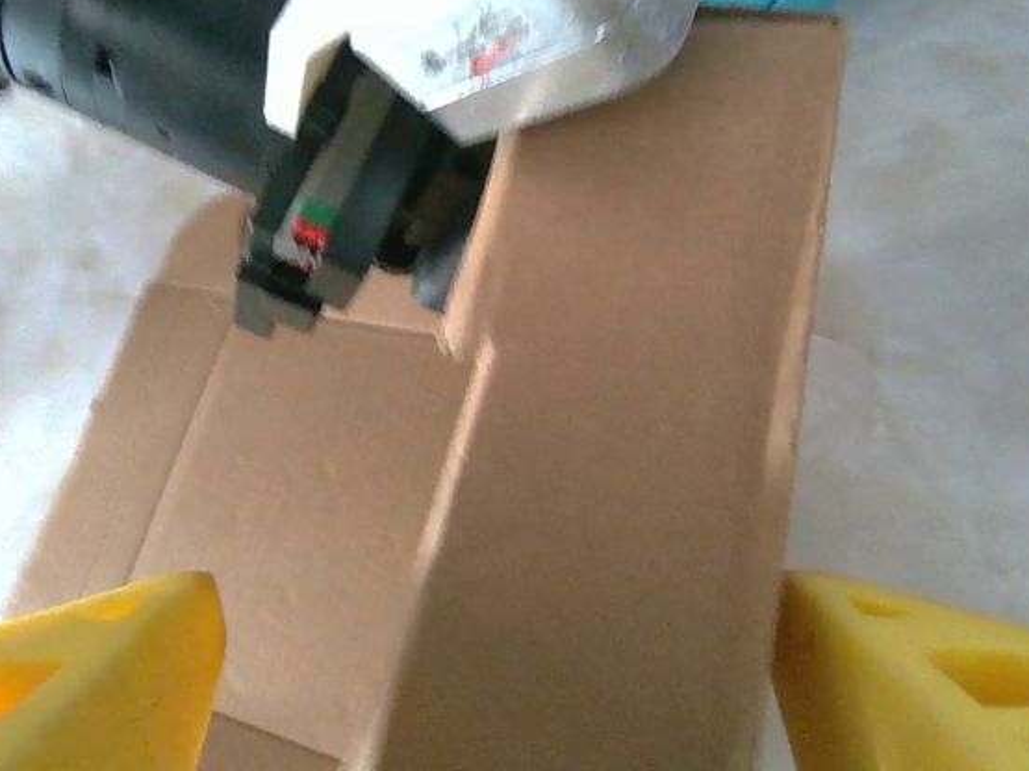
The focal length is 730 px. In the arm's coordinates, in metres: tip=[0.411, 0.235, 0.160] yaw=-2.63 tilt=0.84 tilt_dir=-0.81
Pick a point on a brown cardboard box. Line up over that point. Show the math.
Brown cardboard box: at (494, 547)
Where the gripper would land: (496, 609)
Error right in the image ≈ 0.004 m
Error up in the image ≈ 0.006 m
Image right, in the arm's axes = (cos(yaw), sin(yaw)) = (cos(-2.63), sin(-2.63)) = (-0.872, -0.490)
Image up, in the arm's axes = (-sin(yaw), cos(yaw)) = (0.490, -0.872)
Move = error right · image right + error up · image up = 0.004 · (-0.872, -0.490) + 0.006 · (0.490, -0.872) = (-0.001, -0.007) m
Target = tip + move = (0.411, 0.235) + (-0.001, -0.007) = (0.410, 0.228) m
Distance to move = √((-0.001)² + (-0.007)²) = 0.007 m
Lined up before moving (within 0.02 m)? 0.007 < 0.02, so yes
